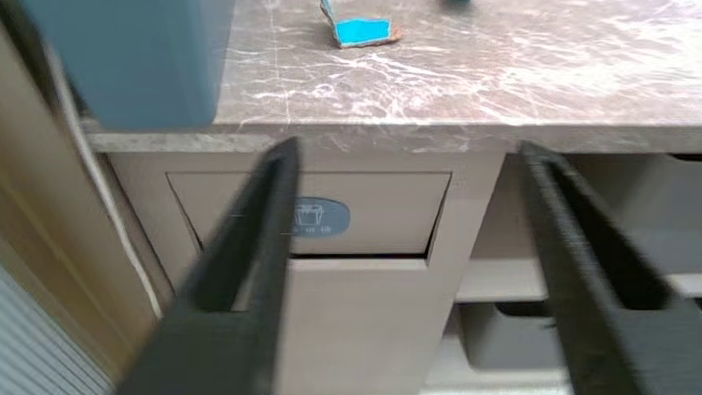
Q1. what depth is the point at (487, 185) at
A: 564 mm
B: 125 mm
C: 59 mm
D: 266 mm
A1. A

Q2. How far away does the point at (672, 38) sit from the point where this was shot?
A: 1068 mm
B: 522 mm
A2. B

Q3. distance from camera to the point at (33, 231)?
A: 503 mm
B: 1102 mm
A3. A

